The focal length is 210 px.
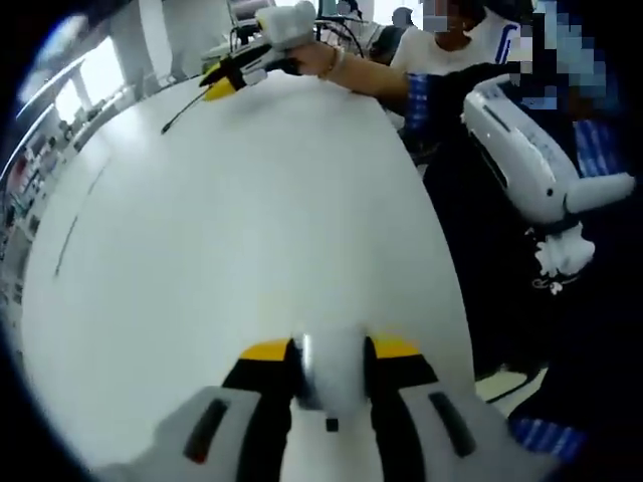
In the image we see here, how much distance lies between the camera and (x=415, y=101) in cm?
26.6

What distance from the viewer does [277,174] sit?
0.199m

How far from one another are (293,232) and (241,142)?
157 mm

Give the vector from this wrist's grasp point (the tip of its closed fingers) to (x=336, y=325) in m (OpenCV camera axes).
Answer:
(0.009, 0.005, 0.006)

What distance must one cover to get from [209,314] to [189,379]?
5.4 centimetres

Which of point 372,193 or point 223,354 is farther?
point 372,193

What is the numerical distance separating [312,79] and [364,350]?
1.569 ft

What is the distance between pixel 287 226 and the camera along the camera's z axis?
0.554ft

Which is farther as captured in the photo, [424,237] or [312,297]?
[424,237]

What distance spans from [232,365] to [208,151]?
244mm

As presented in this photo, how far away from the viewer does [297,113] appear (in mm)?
266

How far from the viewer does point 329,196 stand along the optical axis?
18.5 cm

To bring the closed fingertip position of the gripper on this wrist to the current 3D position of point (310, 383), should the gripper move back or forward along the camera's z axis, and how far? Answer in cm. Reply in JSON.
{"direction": "back", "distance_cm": 4.0}

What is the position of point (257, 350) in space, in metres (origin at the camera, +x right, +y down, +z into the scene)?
(-0.034, 0.055, 0.091)

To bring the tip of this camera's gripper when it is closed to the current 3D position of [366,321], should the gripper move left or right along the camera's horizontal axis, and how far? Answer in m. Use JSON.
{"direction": "right", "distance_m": 0.029}

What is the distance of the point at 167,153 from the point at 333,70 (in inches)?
11.35

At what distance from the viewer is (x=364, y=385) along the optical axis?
3.26 inches

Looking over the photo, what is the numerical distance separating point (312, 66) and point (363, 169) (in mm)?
217

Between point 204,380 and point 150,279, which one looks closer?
point 204,380

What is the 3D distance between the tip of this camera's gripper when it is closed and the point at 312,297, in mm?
20

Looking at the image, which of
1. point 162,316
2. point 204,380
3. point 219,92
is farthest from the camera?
point 219,92

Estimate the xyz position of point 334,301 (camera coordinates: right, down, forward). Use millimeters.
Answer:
(5, 41, 139)

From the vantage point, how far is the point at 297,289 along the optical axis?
0.468 feet

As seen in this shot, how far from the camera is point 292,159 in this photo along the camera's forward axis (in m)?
0.211

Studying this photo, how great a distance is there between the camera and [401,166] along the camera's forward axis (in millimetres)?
210

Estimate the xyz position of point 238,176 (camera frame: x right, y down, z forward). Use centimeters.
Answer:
(-9.0, -6.6, 19.9)

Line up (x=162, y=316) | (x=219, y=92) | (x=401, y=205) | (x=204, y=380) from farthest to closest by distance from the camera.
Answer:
1. (x=219, y=92)
2. (x=401, y=205)
3. (x=162, y=316)
4. (x=204, y=380)
